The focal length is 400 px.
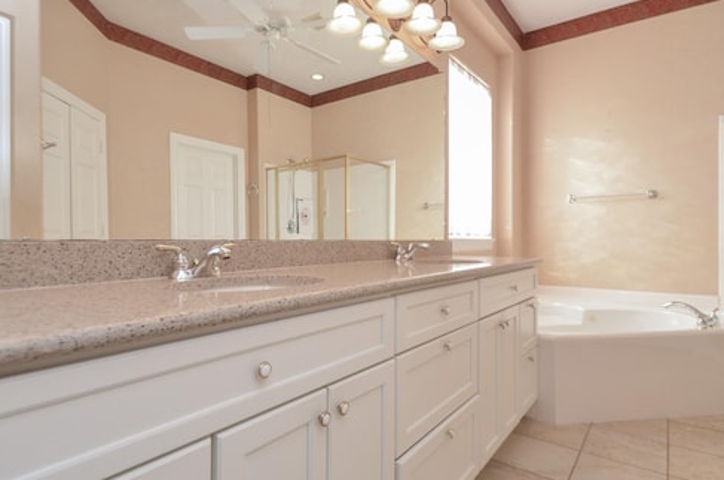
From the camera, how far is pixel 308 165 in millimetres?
1514

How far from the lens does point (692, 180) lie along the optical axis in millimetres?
2889

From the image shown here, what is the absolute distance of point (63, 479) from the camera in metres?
0.47

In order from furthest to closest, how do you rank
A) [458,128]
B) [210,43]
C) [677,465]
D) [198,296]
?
[458,128] > [677,465] > [210,43] > [198,296]

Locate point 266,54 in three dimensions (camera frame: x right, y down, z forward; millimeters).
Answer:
(-314, -617, 1322)

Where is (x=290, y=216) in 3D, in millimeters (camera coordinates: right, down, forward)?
(-250, -86, 1426)

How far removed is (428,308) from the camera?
1162 mm

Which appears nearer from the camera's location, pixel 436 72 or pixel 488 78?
pixel 436 72

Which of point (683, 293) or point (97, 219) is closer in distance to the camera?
point (97, 219)

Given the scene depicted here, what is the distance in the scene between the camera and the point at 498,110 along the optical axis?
3.39 m

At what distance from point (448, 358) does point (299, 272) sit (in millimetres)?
539

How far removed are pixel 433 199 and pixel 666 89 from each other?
2.21 meters

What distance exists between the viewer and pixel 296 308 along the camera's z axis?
735 mm

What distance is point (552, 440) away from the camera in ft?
6.25

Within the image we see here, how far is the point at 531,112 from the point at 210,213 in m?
3.25

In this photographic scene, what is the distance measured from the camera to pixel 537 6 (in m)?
3.15

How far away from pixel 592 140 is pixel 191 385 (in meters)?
3.57

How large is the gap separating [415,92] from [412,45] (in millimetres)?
243

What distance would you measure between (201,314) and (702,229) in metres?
3.53

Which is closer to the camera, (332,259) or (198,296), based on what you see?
(198,296)

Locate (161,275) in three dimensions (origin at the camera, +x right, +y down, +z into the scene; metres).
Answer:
(-0.51, 0.09, 1.05)

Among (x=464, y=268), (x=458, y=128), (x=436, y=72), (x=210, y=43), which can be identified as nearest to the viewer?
(x=210, y=43)

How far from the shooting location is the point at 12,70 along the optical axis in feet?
2.60
